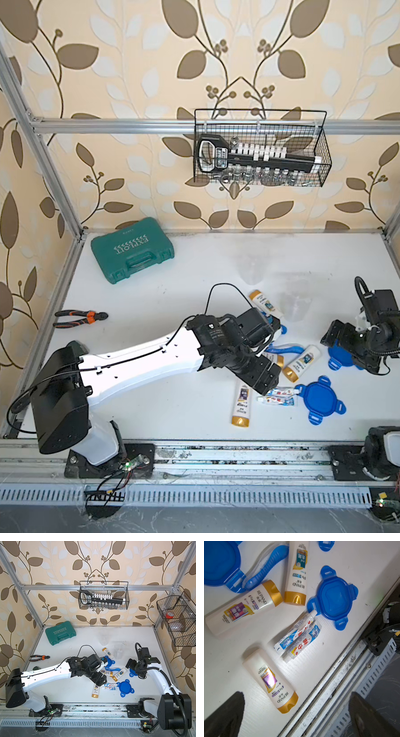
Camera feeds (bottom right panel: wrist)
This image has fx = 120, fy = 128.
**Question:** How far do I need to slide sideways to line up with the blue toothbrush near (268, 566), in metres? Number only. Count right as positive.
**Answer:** -0.046

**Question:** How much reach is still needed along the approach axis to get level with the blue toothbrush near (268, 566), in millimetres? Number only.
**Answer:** 161

